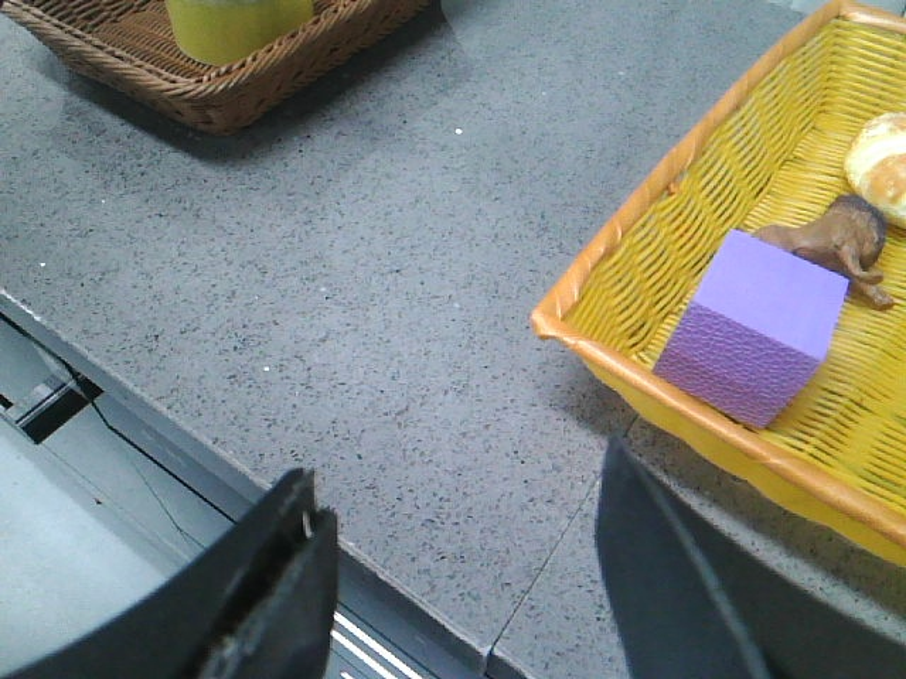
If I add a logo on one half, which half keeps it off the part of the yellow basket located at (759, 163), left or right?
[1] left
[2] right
[1] left
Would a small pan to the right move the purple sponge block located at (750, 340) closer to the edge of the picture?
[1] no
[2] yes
[1] no
